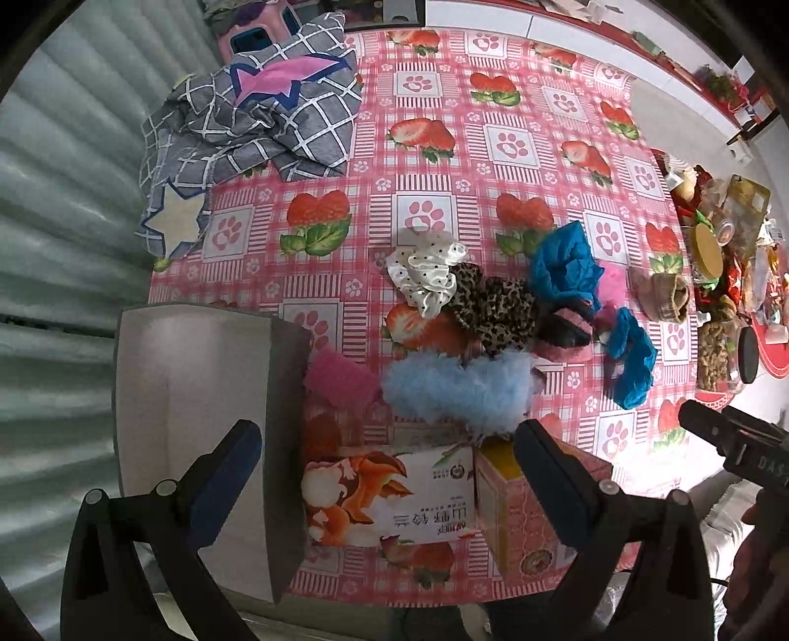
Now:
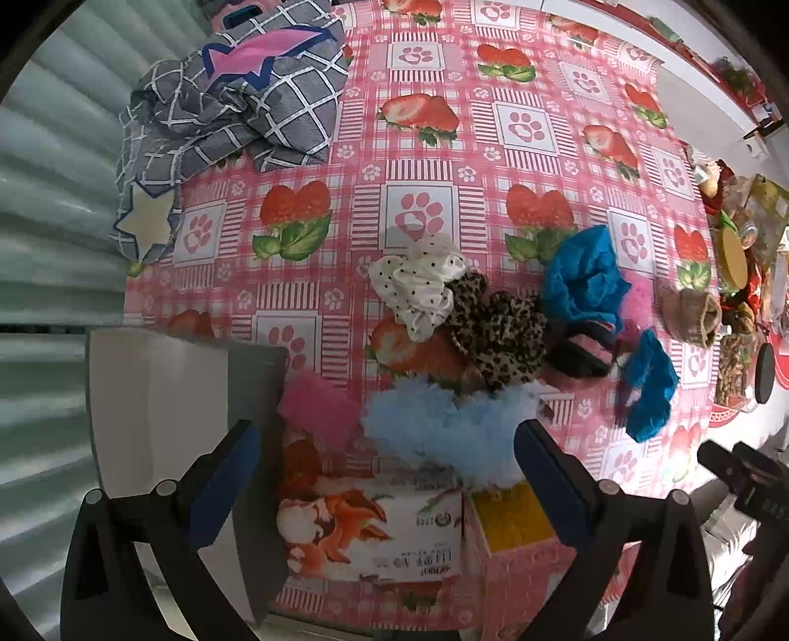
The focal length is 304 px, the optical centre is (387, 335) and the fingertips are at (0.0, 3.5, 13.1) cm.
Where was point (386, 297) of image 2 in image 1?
[400, 283]
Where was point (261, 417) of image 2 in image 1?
[286, 392]
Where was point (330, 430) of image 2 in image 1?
[351, 399]
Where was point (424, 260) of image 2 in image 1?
[433, 248]
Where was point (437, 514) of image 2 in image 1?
[451, 467]
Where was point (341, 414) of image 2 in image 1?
[362, 384]
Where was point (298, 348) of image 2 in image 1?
[321, 331]
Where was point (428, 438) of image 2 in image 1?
[441, 394]
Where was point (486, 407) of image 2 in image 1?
[488, 367]
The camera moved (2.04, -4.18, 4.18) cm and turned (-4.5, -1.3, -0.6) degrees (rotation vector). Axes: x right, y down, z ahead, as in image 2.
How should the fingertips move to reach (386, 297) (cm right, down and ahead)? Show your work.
In image 1: (400, 283)
Lens distortion: small
With the camera's turn undone = (400, 283) rotated by (4.5, 1.3, 0.6) degrees = (408, 258)
Parallax in y = 258 - 297 = -39 px
Pixels from centre = 258 - 335 = -77 px
Depth = (focal length * move down - pixels from centre * move ahead) / parallax = (304 * (-4.18) - (-77) * 4.18) / (-39) = (-1270.72 - (-321.86)) / (-39) = -948.86 / (-39) = 24.3 cm
Right of the camera = (x - centre x) * depth / focal length = (386 - 387) * 24.3 / 304 = -0.1 cm
Down from the camera = (y - centre y) * depth / focal length = (297 - 335) * 24.3 / 304 = -3.0 cm
From the fingertips = (right, down, depth) - fingertips = (-0.1, -3.0, 24.3) - (0.0, 3.5, 13.1) = (-0.1, -6.5, 11.2) cm
Between the fingers? no
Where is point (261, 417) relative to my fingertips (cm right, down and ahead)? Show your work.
In image 1: (286, 392)
Lens distortion: too large to triangulate
Depth by eye ~ 22.2 cm
Right of the camera ~ -10.1 cm
Down from the camera ~ 6.5 cm
From the fingertips = (right, down, depth) - fingertips = (-10.1, 6.5, 22.2) - (0.0, 3.5, 13.1) = (-10.1, 3.0, 9.1) cm
Between the fingers? no
